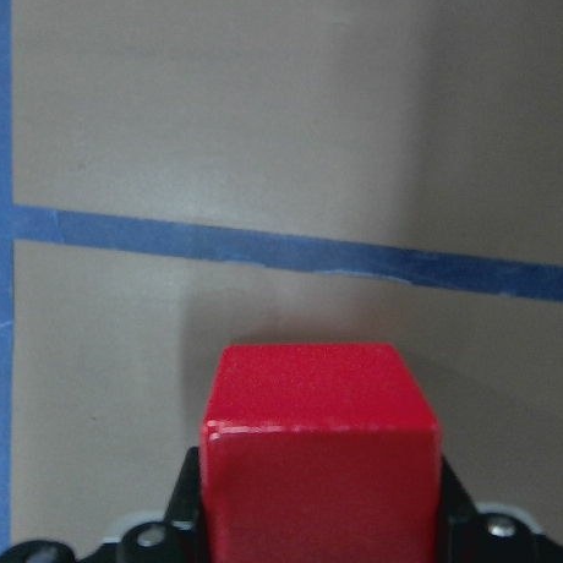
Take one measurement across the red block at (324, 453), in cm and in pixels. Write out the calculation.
Physical span ≈ 5.0 cm
Opposite edges: (201, 453), (439, 453)
Apparent span = 439 - 201 = 238 px
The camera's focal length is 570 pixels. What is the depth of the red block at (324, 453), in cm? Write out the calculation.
Distance = focal length · physical span / apparent span = 570 · 5.0 / 238 = 12.0 cm
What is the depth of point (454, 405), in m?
0.166
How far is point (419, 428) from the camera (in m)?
0.118
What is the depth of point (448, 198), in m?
0.155
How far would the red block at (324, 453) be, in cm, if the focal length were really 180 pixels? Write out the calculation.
Distance = focal length · physical span / apparent span = 180 · 5.0 / 238 = 3.8 cm
